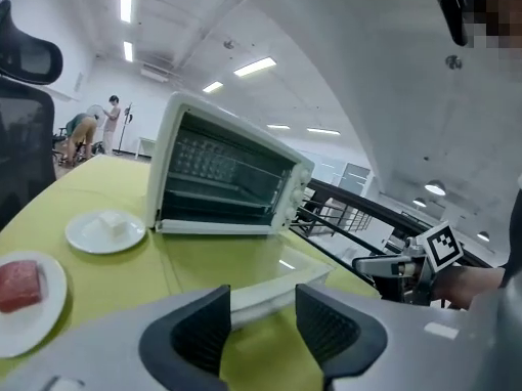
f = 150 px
Question: How wide should I open the fingers to get around the oven (centimeters)?
Answer: Approximately 25.7 centimetres.

Question: How far does the oven lie from the point of view of this shot (centimeters)?
Answer: 59.1 centimetres or so.

